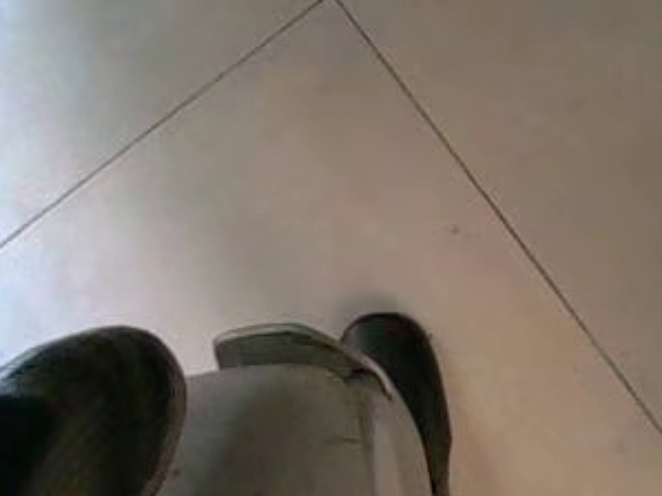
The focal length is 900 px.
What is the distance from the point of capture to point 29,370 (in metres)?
0.085

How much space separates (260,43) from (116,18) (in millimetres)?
103

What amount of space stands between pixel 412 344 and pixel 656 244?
6.88 inches

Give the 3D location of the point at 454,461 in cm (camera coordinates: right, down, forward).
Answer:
(8.3, 14.4, 59.3)

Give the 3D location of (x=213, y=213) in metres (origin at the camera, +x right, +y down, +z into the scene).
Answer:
(-0.080, -0.023, 0.620)

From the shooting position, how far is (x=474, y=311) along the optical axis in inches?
23.40

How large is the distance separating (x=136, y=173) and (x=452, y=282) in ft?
0.754

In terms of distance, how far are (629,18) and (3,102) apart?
43.4cm

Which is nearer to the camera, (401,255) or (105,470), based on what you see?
(105,470)

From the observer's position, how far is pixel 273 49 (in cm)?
61.8

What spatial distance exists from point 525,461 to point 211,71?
33.9 centimetres

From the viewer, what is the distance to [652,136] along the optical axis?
58.3cm

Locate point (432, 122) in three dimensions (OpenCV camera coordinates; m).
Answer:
(0.068, -0.084, 0.602)

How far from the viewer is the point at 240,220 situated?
0.617 m

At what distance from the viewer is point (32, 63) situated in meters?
0.641

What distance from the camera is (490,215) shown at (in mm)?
595

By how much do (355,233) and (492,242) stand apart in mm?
92

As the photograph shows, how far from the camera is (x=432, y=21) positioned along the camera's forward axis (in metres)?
0.604

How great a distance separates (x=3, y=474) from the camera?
0.068 m

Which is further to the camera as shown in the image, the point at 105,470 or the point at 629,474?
the point at 629,474
